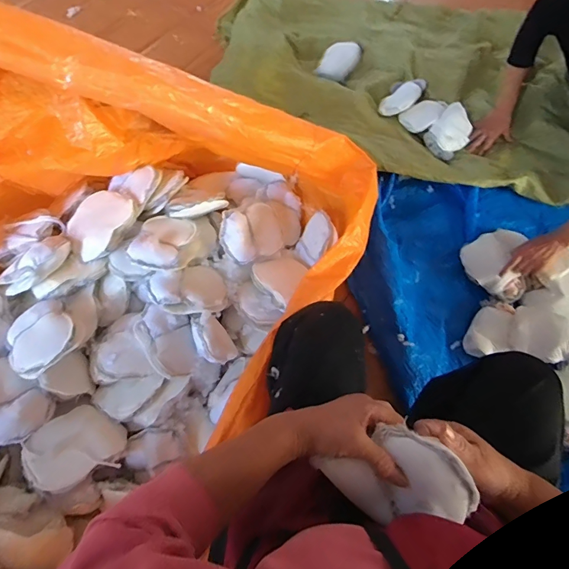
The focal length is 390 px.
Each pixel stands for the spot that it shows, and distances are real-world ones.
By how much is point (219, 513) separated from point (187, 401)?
54.2cm

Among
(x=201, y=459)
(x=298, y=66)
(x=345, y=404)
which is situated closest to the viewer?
(x=201, y=459)

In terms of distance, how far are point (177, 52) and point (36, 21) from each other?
1004mm

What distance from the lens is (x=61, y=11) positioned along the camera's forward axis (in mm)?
1549

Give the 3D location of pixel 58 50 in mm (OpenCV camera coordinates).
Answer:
(-358, -372, 622)

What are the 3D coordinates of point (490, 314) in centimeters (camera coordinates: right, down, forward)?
(52.0, 7.6, 99.0)

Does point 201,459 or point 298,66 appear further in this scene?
point 298,66

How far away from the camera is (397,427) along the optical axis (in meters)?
0.411

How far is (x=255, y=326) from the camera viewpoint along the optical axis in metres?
0.916

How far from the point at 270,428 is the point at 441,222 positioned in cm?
94.0

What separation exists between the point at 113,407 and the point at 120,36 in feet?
4.619

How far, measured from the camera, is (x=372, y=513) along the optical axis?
412 millimetres

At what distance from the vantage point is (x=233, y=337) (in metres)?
0.941

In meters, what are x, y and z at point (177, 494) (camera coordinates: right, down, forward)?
(-0.098, 0.191, 0.356)

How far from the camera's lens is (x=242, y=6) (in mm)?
1456

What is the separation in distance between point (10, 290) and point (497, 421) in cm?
98.7

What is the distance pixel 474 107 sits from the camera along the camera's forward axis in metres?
1.277

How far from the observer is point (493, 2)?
5.829 feet

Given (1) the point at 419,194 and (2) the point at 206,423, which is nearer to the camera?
(2) the point at 206,423

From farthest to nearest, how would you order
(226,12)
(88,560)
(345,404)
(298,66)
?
(226,12) > (298,66) > (345,404) > (88,560)

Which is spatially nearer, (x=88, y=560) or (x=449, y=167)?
(x=88, y=560)

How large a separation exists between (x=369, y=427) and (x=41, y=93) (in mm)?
866

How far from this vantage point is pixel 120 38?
1505mm
